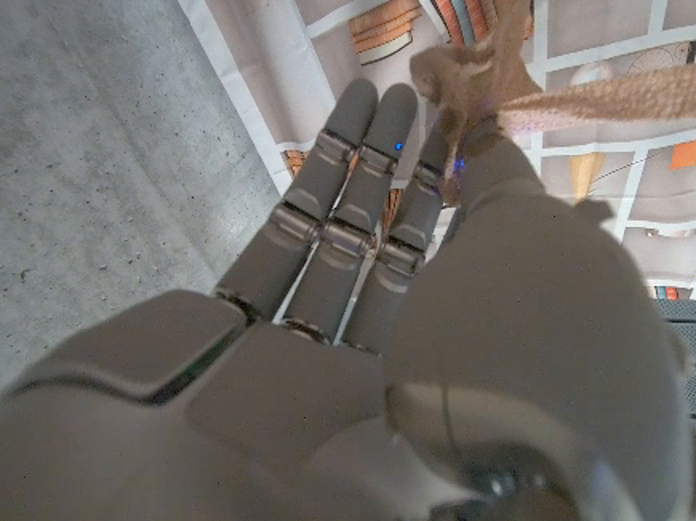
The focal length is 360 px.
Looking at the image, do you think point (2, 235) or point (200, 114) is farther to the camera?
point (200, 114)

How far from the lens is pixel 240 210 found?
2.806 feet

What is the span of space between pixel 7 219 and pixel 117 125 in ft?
0.639

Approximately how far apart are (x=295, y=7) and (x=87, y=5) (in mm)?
281

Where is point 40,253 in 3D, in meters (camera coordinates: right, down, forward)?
(-0.376, -0.008, 0.495)

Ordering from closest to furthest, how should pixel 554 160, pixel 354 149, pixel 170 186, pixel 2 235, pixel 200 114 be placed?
pixel 354 149
pixel 2 235
pixel 554 160
pixel 170 186
pixel 200 114

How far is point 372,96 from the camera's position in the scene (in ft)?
0.441

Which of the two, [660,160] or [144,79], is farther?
[144,79]

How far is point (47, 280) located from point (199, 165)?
0.321 meters

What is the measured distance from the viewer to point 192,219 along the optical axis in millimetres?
725

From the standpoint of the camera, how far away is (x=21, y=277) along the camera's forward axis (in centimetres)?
47.8

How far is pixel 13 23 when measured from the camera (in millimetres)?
471

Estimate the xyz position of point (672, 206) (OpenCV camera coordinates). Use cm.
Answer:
(58.2, -8.9, 57.1)

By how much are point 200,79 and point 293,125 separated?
0.660 ft

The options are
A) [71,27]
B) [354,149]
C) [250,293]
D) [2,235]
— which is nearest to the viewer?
[250,293]

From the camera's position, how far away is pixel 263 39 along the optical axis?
61.9 centimetres

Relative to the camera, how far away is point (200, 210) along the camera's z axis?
0.743m

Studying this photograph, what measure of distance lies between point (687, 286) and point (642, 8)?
53.7 centimetres

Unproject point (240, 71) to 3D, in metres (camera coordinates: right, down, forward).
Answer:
(-0.187, -0.316, 0.675)

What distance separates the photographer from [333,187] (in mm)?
125

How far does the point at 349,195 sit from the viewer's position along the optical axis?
0.127 m

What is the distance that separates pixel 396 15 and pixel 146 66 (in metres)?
0.412
